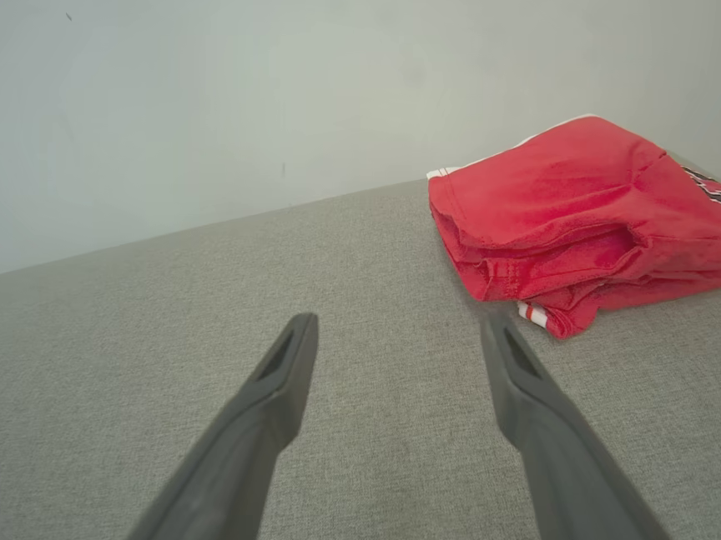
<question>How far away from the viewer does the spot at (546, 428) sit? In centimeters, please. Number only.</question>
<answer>7.1</answer>
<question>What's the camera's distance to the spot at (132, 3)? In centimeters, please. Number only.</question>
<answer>55.4</answer>
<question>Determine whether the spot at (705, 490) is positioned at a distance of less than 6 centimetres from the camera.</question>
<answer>Nope</answer>
